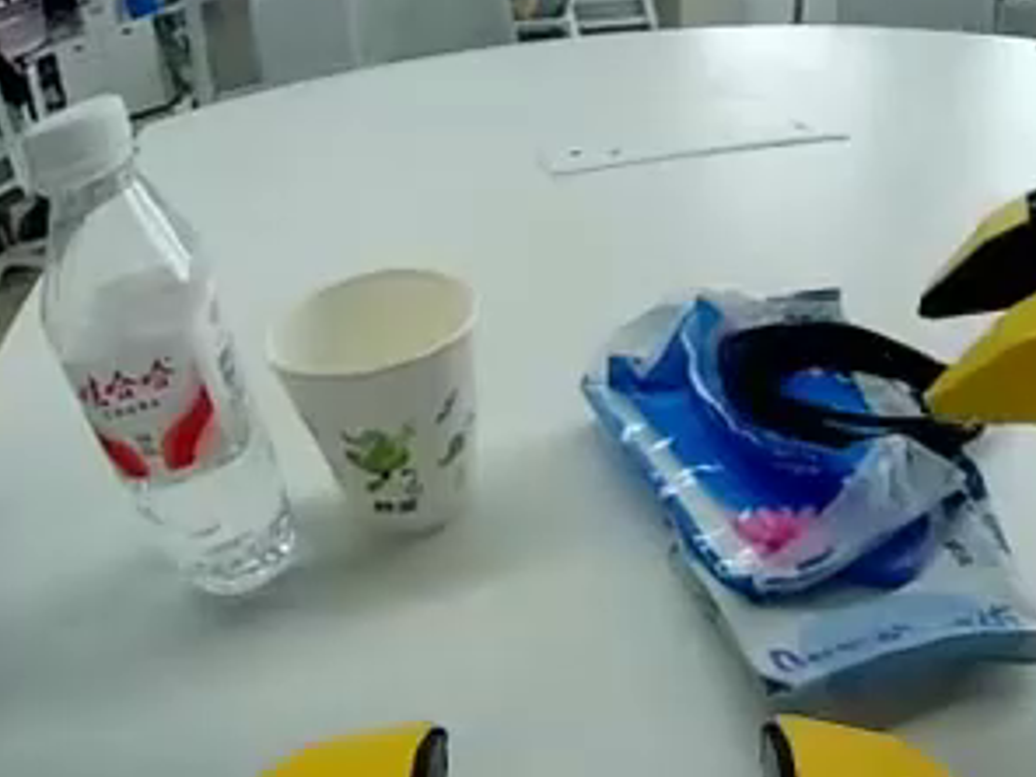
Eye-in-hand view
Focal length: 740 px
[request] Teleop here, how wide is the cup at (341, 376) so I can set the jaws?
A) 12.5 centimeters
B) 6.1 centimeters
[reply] B)
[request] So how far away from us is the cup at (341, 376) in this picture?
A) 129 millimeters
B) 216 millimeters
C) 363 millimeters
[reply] B)
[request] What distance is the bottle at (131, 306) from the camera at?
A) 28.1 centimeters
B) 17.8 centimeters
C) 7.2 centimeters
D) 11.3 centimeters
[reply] B)
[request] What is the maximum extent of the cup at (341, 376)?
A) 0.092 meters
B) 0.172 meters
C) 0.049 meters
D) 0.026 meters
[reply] A)
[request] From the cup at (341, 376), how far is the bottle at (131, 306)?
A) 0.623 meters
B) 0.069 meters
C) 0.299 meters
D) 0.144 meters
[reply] B)
